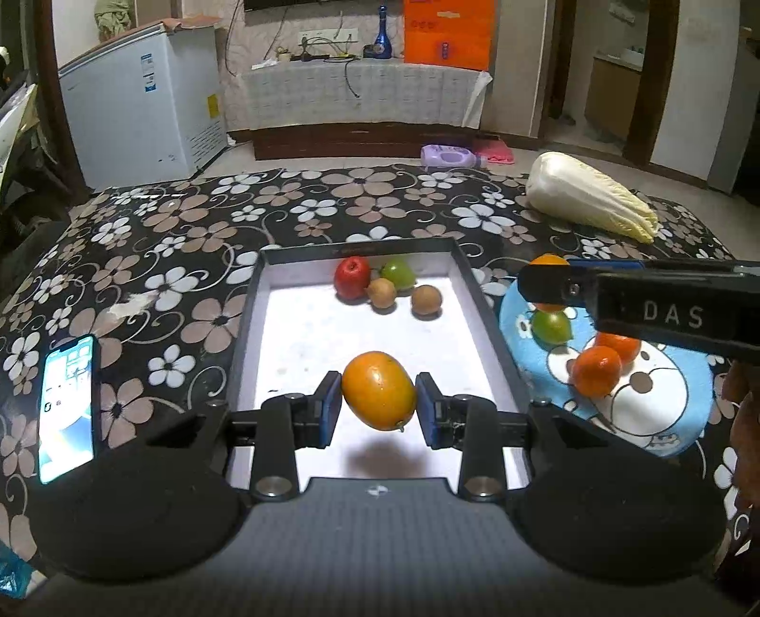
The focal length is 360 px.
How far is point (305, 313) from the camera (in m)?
0.30
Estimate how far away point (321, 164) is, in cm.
169.4
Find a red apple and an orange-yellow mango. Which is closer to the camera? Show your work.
Red apple: at (352, 277), depth ~ 29.2 cm
Orange-yellow mango: at (379, 390), depth ~ 14.1 cm
Compare the depths: 14.1 < 29.2
Closer: orange-yellow mango
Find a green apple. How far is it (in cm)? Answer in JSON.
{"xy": [398, 274], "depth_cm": 30.5}
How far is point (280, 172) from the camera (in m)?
0.52
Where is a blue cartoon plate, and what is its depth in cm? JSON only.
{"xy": [665, 408], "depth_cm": 21.1}
